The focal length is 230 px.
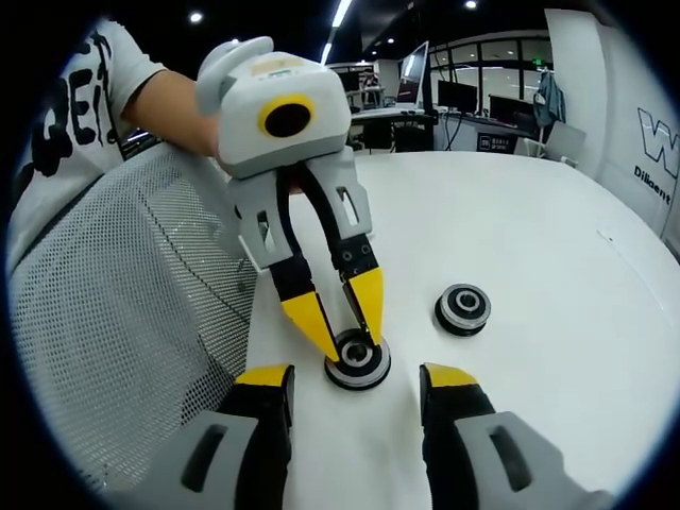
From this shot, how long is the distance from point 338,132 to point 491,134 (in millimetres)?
2211

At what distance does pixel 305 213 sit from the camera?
32.4 centimetres

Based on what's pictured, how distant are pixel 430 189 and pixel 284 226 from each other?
0.30 metres

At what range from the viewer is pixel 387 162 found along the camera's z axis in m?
0.49

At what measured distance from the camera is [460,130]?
1677mm

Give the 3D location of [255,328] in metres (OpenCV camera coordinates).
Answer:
(-0.082, 0.058, 0.175)

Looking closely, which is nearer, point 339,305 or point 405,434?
point 405,434

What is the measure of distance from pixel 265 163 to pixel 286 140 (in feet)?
0.07

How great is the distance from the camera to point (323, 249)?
0.25 meters

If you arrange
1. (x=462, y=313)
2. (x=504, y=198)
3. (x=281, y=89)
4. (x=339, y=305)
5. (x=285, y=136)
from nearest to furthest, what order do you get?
(x=281, y=89) < (x=285, y=136) < (x=462, y=313) < (x=339, y=305) < (x=504, y=198)

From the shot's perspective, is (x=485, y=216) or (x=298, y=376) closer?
(x=298, y=376)

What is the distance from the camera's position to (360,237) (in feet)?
0.43

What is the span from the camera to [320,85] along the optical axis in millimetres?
79

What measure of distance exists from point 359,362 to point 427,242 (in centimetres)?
16.1

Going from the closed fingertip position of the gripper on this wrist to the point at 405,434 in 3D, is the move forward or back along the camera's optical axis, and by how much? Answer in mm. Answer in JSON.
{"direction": "back", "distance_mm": 23}

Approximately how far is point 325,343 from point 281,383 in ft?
0.13

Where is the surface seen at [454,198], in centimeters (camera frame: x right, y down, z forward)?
(16.2, -10.0, 31.9)

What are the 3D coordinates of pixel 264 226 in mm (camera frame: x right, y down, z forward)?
(-53, -21, 129)

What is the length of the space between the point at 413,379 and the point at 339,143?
157 millimetres

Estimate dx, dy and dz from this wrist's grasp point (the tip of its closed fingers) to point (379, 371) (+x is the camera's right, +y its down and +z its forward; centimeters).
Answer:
(1.3, 0.4, -0.3)

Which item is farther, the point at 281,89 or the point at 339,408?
the point at 339,408

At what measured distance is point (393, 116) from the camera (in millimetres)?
561

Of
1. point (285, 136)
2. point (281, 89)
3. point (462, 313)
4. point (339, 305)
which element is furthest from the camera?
point (339, 305)

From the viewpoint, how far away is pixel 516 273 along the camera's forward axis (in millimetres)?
186

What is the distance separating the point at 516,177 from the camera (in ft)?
1.30

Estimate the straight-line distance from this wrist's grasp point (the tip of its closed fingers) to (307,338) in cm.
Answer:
5.4

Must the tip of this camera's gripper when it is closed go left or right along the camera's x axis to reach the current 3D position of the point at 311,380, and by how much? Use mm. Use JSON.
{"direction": "left", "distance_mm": 31}
